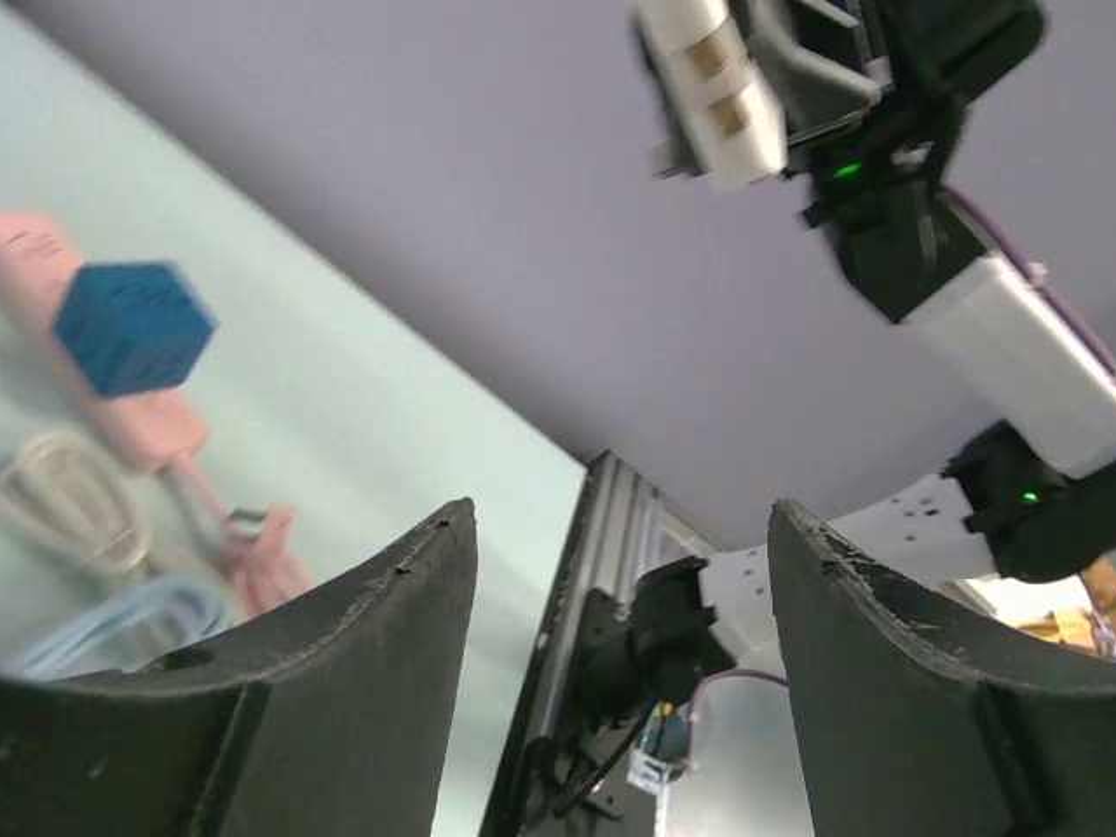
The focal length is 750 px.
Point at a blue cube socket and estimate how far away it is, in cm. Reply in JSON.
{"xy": [133, 323], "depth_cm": 43.9}
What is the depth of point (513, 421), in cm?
79.8
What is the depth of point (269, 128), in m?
0.717
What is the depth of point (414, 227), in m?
0.757
